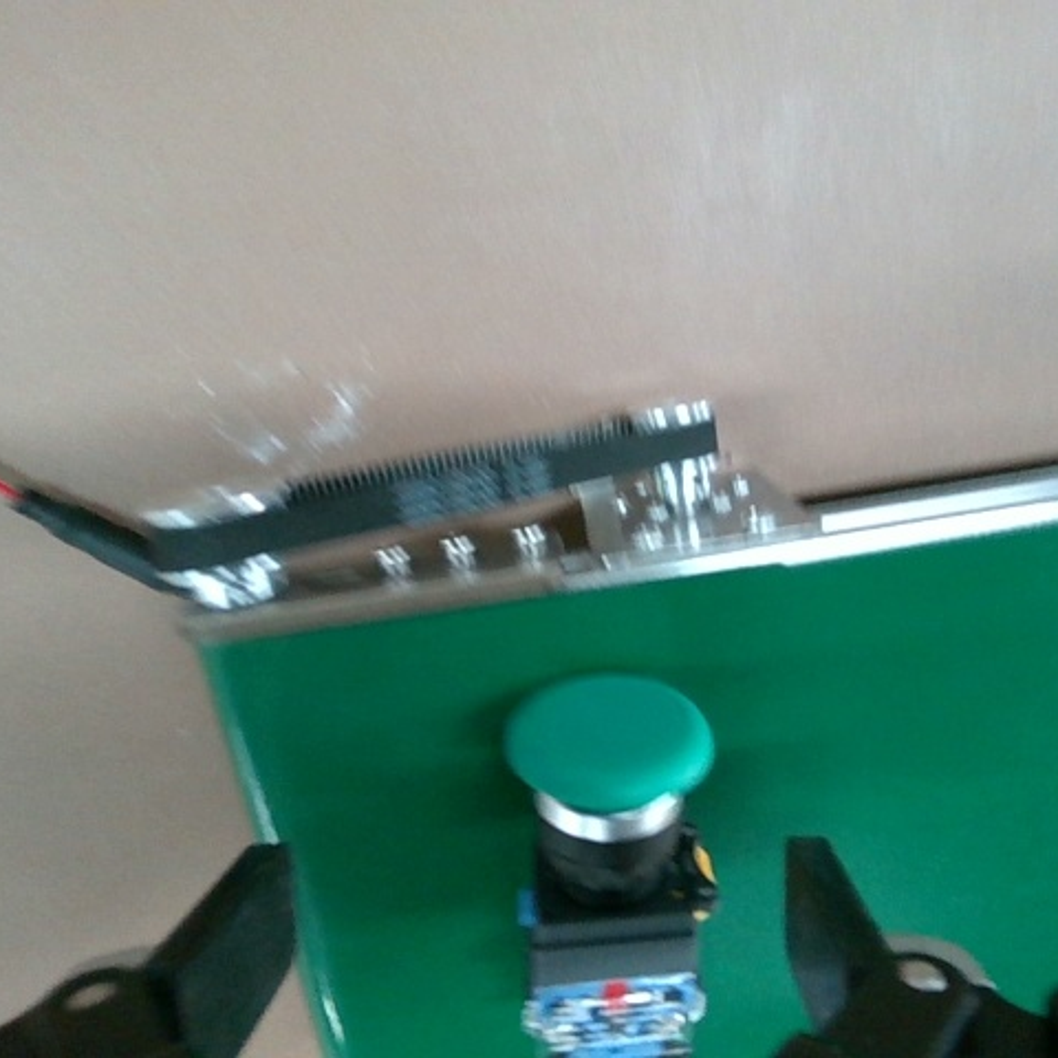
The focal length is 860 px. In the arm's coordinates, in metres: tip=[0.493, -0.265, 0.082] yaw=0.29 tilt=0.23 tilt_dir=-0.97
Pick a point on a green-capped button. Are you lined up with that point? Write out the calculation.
Green-capped button: pixel (609, 743)
Where the gripper would land: (543, 818)
Error right in the picture: about 0.014 m
Error up in the picture: about 0.016 m
Picture right, in the arm's axes = (cos(yaw), sin(yaw)) = (cos(0.29), sin(0.29)) = (0.958, 0.286)
Picture up, in the arm's axes = (-sin(yaw), cos(yaw)) = (-0.286, 0.958)
Move = error right * picture right + error up * picture up = 0.014 * (0.958, 0.286) + 0.016 * (-0.286, 0.958) = (0.009, 0.019) m
New position = tip + move = (0.493, -0.265) + (0.009, 0.019) = (0.502, -0.246) m
Length of the move = sqrt(0.009^2 + 0.019^2) = 0.021 m
Lined up (within 0.02 m)? 0.021 >= 0.02, so no
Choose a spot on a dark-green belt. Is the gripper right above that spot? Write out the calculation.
Dark-green belt: pixel (1032, 728)
Where the gripper would land: (543, 818)
Error right in the picture: about 0.112 m
Error up in the picture: about 0.007 m
Picture right, in the arm's axes = (cos(yaw), sin(yaw)) = (cos(0.29), sin(0.29)) = (0.958, 0.286)
Picture up, in the arm's axes = (-sin(yaw), cos(yaw)) = (-0.286, 0.958)
Move = error right * picture right + error up * picture up = 0.112 * (0.958, 0.286) + 0.007 * (-0.286, 0.958) = (0.105, 0.039) m
New position = tip + move = (0.493, -0.265) + (0.105, 0.039) = (0.598, -0.226) m
Length of the move = sqrt(0.105^2 + 0.039^2) = 0.112 m
Lined up (within 0.02 m)? 0.112 >= 0.02, so no
